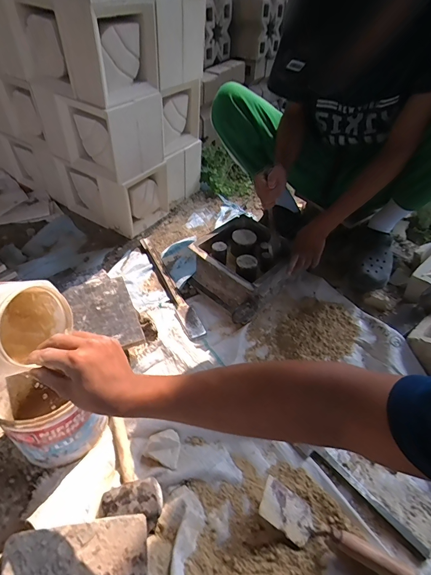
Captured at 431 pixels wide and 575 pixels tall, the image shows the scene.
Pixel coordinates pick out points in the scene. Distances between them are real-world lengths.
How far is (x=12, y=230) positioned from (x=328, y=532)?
47.48 inches

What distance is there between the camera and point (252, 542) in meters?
0.575

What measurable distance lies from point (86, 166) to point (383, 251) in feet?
3.043

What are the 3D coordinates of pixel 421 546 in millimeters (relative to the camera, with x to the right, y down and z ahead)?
(361, 452, 572)

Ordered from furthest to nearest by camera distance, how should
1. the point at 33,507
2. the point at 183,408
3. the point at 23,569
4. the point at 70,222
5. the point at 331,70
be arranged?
the point at 70,222 > the point at 331,70 > the point at 33,507 > the point at 23,569 > the point at 183,408

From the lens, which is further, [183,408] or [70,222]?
[70,222]

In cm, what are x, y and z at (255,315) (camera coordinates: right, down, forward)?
(11.1, 7.9, 91.1)

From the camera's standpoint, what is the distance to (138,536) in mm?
514

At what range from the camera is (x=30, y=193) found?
4.053 ft

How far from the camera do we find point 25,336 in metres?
0.477

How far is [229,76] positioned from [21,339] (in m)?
1.173

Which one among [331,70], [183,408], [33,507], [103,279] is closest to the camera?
[183,408]

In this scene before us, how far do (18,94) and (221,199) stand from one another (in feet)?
2.387

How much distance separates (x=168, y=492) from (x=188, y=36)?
1105mm

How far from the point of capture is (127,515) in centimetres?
52.4

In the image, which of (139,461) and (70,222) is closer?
(139,461)

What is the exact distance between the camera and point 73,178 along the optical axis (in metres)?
1.084

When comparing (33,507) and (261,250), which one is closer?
(33,507)

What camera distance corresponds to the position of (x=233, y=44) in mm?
1309

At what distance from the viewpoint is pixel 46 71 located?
85.6cm

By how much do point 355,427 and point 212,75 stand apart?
1.286 metres

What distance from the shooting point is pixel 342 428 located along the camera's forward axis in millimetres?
295

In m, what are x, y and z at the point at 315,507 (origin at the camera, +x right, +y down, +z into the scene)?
(0.189, 0.414, 0.615)
